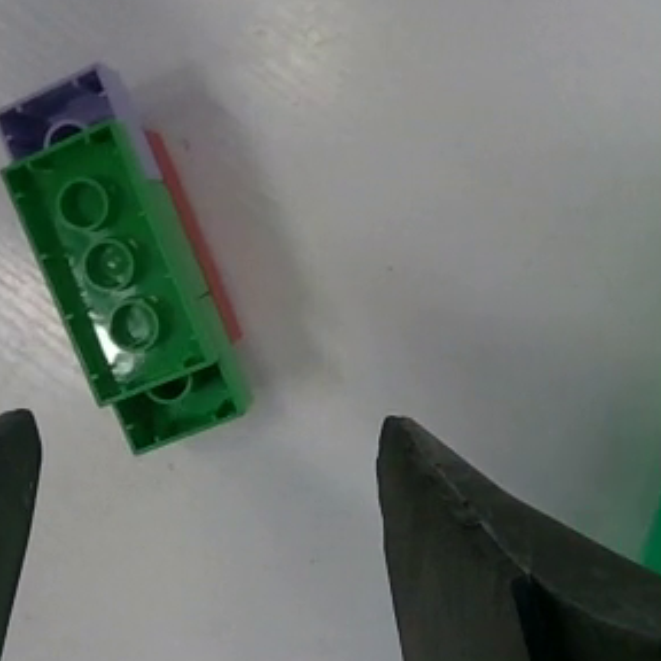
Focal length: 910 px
**If the camera had to dodge the green brick at x=104, y=228, which way should it dodge, right or left?**
Right.

**After a quarter turn clockwise of the image, which of the purple lego at x=88, y=97 or the green brick at x=104, y=228 lies closer to the left edge?**
The green brick.

**A crop window starts centred on the image; to bring it closer to the purple lego at x=88, y=97, should it slide left or right?**
Left.

